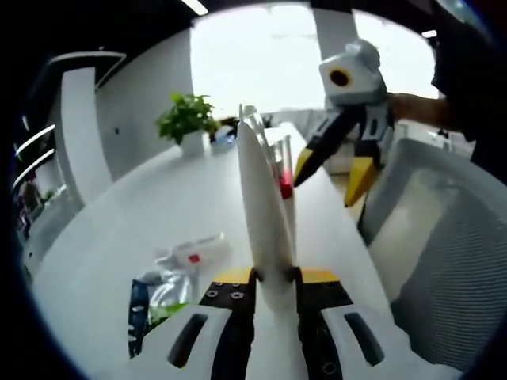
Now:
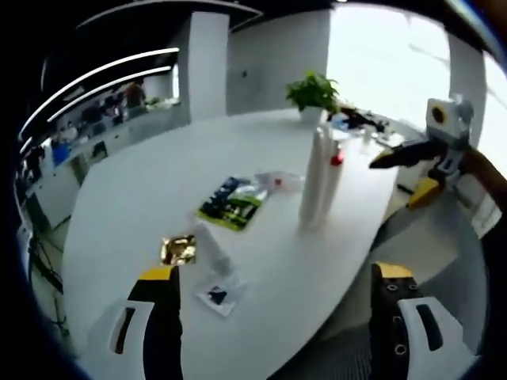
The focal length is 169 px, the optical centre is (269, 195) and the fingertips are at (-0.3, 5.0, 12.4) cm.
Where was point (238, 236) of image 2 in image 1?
out of view
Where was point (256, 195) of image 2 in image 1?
[179, 294]
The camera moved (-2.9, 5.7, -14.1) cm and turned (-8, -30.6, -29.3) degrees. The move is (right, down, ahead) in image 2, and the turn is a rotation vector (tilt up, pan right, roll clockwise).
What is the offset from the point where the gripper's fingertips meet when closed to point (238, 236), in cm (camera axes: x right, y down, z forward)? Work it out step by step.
Same point in image 1: out of view, so can't triangulate
Depth ~ 28.0 cm
Right of the camera ~ -5.2 cm
Down from the camera ~ 7.0 cm
From the fingertips = (right, down, depth) - fingertips = (-5.2, 7.0, 28.0) - (-0.3, 5.0, 12.4) = (-4.9, 2.0, 15.6) cm
Between the fingers? no
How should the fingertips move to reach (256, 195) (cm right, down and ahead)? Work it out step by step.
Same point in image 1: (179, 294)
Lens distortion: too large to triangulate
Depth ~ 37.1 cm
Right of the camera = (x - centre x) * depth / focal length = (256 - 269) * 37.1 / 169 = -2.9 cm
Down from the camera = (y - centre y) * depth / focal length = (195 - 195) * 37.1 / 169 = 0.0 cm
From the fingertips = (right, down, depth) - fingertips = (-2.9, 0.0, 37.1) - (-0.3, 5.0, 12.4) = (-2.6, -5.0, 24.7) cm
Between the fingers? no
